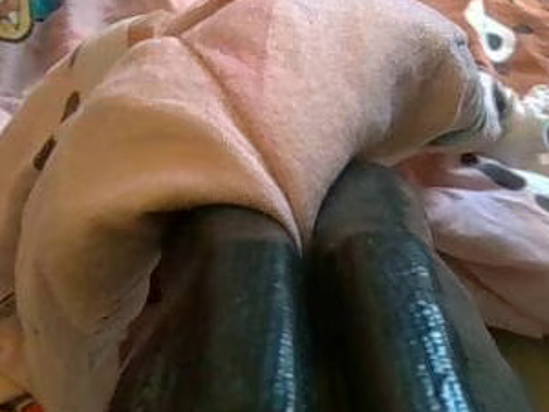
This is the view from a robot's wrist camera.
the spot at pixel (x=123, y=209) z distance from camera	0.074 m.
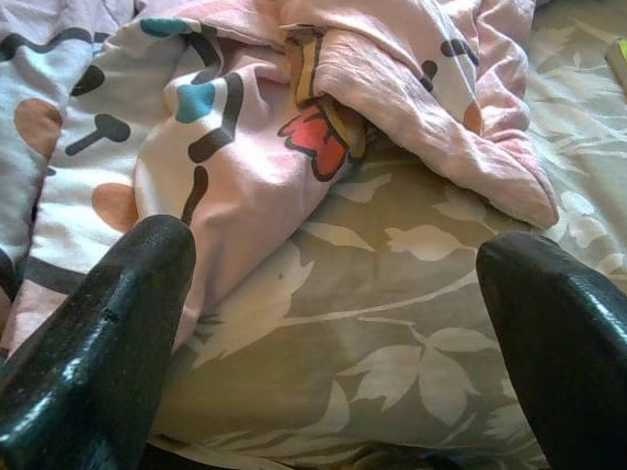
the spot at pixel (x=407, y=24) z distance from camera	0.259 m.
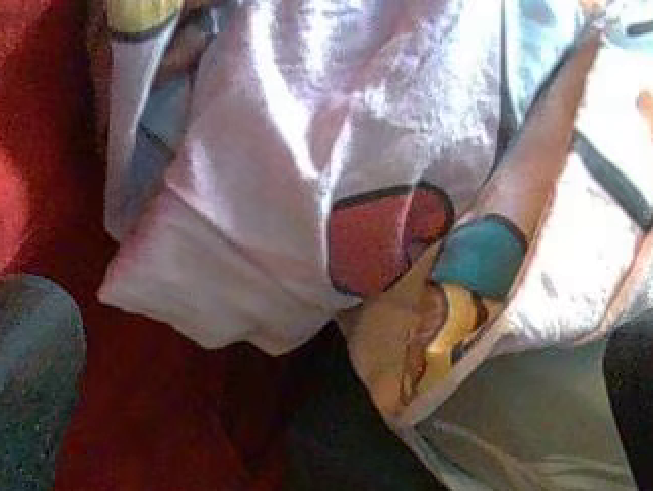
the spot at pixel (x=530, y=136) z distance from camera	0.328 m.
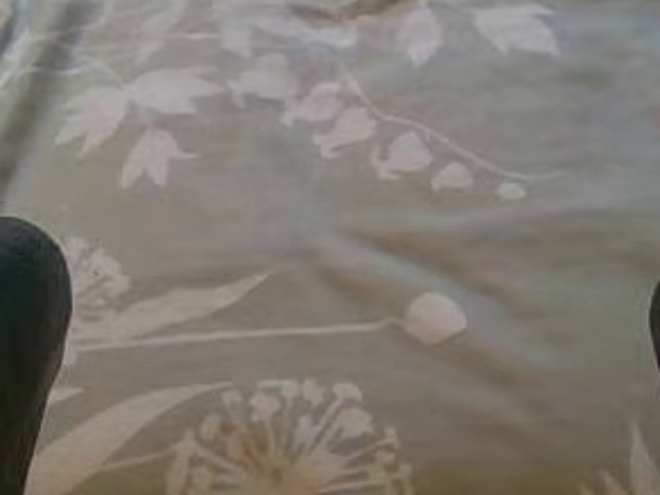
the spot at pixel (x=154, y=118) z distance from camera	0.402 m.
